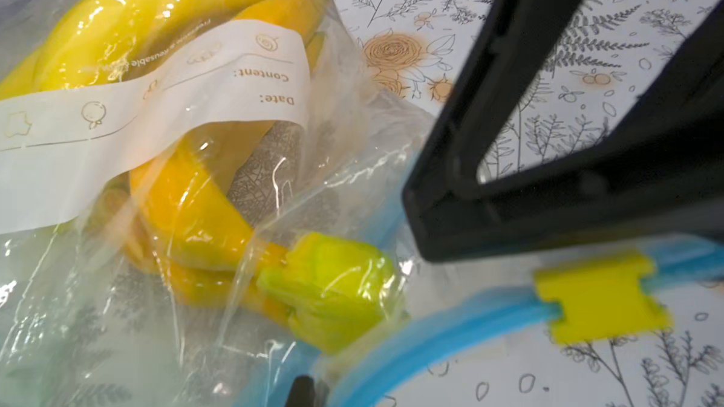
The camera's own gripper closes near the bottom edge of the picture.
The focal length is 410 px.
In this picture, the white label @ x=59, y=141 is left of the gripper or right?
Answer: Left, as far as I can tell.
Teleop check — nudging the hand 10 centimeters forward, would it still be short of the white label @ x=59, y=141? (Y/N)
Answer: N
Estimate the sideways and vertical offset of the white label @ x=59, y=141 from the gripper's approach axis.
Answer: It's 9.0 centimeters left and 2.9 centimeters up.
